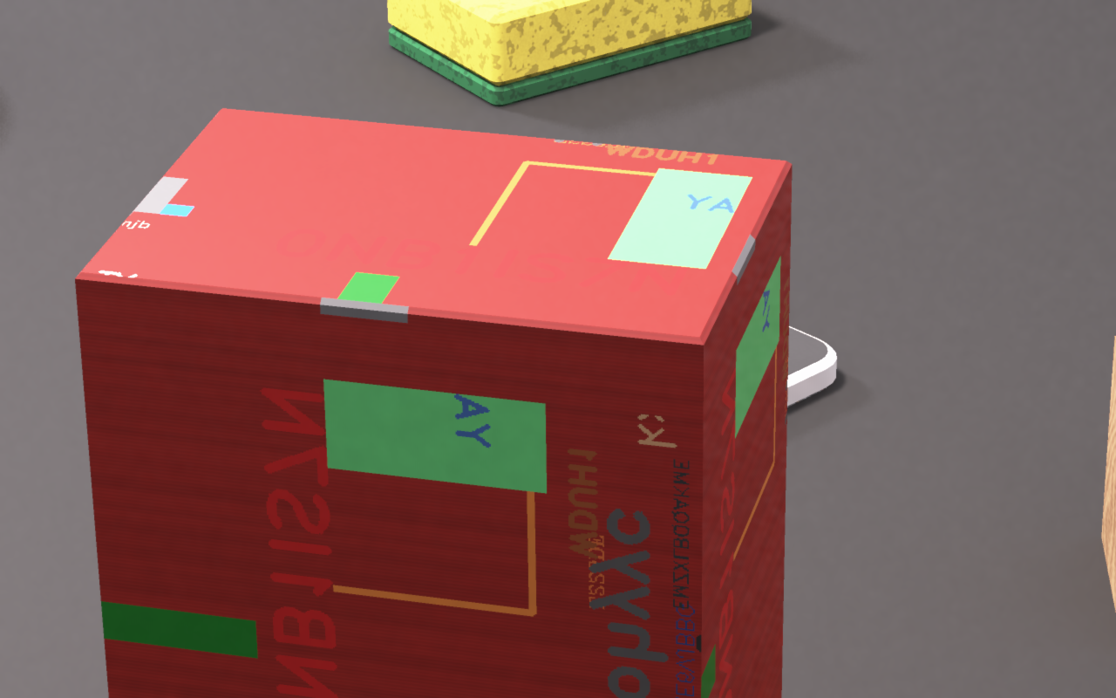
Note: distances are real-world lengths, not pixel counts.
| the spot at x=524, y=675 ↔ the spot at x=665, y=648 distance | 2.3 cm. |
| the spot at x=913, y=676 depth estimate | 74.2 cm. |
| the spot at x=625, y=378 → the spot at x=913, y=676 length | 25.4 cm. |
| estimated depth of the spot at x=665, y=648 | 52.4 cm. |
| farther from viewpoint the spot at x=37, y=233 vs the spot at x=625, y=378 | The spot at x=37, y=233. |
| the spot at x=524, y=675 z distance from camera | 53.2 cm. |
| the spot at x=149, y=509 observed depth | 53.6 cm. |
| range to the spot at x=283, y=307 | 51.4 cm. |
